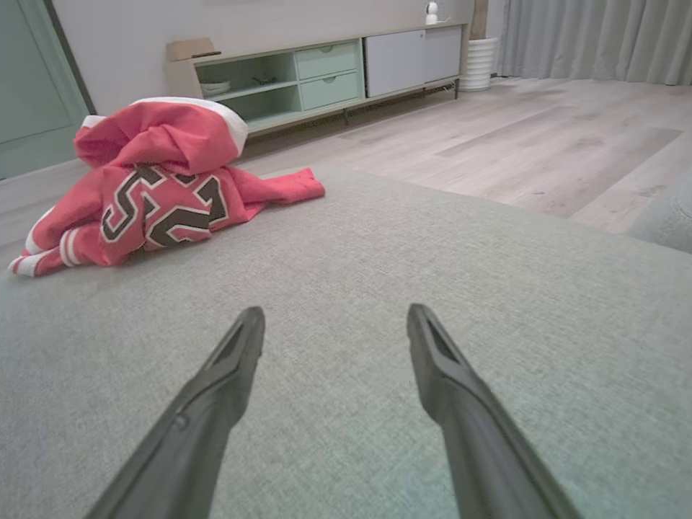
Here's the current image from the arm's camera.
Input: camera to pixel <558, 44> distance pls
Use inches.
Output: 121.9 in.
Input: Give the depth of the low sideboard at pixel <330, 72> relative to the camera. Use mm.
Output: 2039 mm.
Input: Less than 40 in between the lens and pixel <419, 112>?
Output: No.
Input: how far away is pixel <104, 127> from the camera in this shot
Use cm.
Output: 27.7 cm.
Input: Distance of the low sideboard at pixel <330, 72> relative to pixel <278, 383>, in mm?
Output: 2171 mm.
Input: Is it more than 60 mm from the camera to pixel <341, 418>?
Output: Yes.
